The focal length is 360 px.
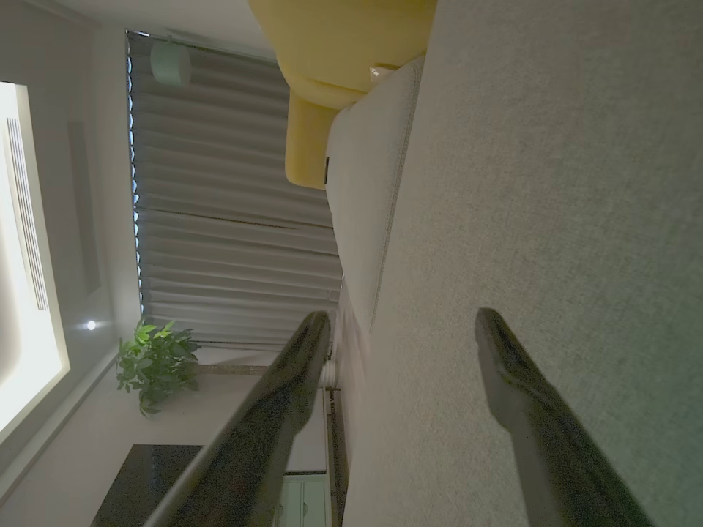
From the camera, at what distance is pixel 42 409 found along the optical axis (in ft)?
9.570

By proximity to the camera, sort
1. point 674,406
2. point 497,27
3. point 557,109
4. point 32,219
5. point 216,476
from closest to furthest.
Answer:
point 216,476 → point 674,406 → point 557,109 → point 497,27 → point 32,219

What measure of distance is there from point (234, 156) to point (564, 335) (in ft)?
12.909

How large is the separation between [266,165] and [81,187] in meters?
1.552

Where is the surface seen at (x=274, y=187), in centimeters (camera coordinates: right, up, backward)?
(-76.9, 76.1, -385.6)

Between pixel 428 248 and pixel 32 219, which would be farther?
pixel 32 219

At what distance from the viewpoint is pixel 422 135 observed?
1.118 feet

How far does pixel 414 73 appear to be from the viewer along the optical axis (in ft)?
2.040

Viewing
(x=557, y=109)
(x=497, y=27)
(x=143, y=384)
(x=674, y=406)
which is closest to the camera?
(x=674, y=406)

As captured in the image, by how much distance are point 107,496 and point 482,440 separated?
3.173 metres

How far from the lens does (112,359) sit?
3.812 meters

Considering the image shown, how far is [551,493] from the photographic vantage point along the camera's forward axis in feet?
0.173

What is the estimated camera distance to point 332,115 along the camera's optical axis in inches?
109.32

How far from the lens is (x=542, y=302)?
5.77 inches

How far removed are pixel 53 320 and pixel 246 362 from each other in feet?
5.550

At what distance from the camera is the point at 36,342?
9.540 ft

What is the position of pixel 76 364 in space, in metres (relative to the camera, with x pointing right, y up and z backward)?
(-2.464, -0.912, -3.433)

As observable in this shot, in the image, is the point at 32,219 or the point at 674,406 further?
the point at 32,219

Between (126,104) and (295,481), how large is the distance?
11.272 feet

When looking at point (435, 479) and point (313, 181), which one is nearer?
point (435, 479)

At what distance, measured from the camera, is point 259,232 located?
3.983m

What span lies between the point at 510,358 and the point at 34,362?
3.777 m

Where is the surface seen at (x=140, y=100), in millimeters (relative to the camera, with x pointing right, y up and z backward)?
(-1857, 1441, -3521)
